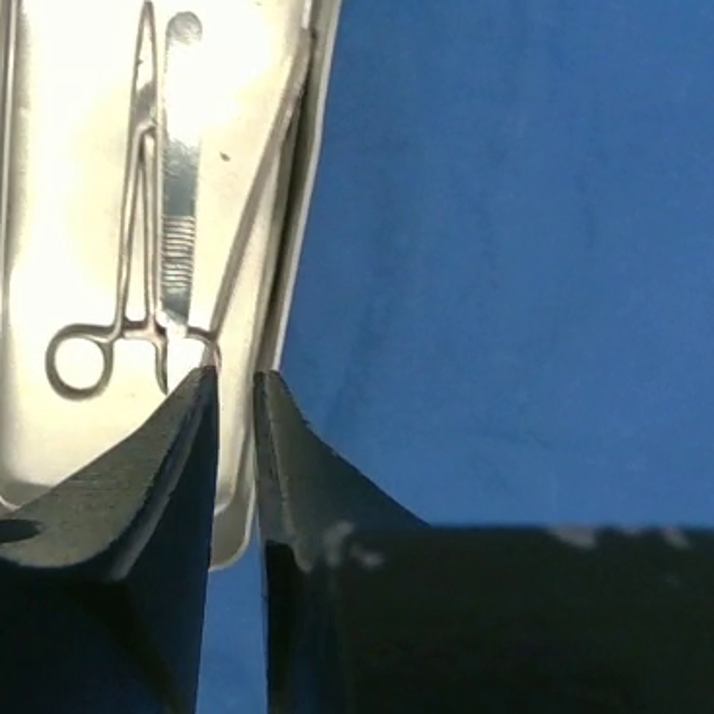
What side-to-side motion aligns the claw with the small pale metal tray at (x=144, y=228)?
Probably 3.4 cm to the left.

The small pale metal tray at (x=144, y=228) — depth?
About 23.9 cm.

